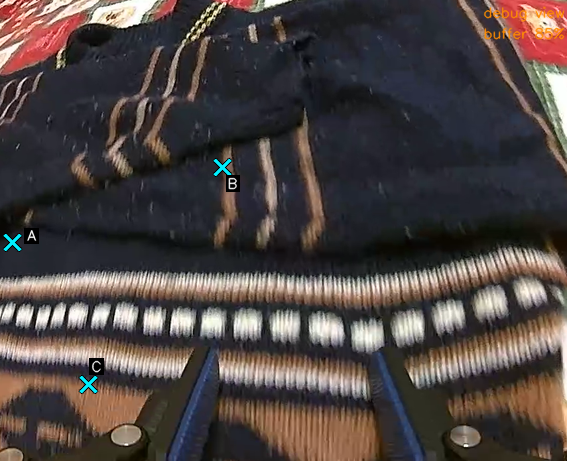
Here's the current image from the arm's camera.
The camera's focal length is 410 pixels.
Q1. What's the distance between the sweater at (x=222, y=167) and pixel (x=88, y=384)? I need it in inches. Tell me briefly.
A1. The vector from the sweater at (x=222, y=167) to pixel (x=88, y=384) has a length of 4.2 inches.

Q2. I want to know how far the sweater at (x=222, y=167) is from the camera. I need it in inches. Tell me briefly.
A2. The sweater at (x=222, y=167) has a depth from the camera of 6.9 inches.

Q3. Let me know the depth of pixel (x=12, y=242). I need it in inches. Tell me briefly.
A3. The camera is separated from pixel (x=12, y=242) by 7.6 inches.

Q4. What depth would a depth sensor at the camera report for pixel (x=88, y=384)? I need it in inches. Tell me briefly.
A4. Looking through the camera, pixel (x=88, y=384) is about 5.4 inches away.

